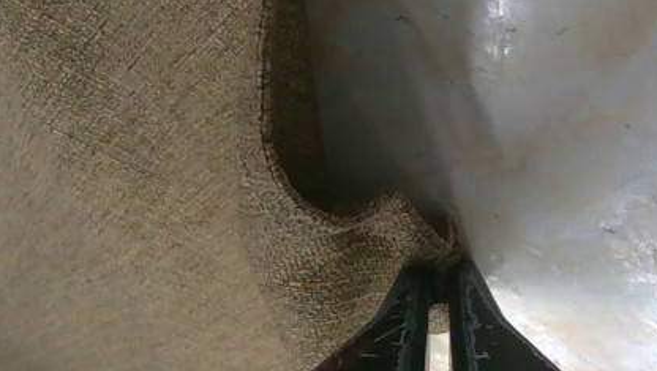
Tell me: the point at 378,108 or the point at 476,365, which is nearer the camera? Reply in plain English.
Checking the point at 378,108 against the point at 476,365, the one with less depth is the point at 476,365.
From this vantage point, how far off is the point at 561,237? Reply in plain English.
The distance from the camera to the point at 561,237 is 5.0 inches.
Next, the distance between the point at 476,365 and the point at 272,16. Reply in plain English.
From the point at 476,365 to the point at 272,16 it is 2.6 inches.
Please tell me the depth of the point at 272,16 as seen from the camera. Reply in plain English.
The point at 272,16 lies at roughly 4.5 inches from the camera.
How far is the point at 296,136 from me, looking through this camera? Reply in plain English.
The z-distance from the camera to the point at 296,136 is 5.2 inches.
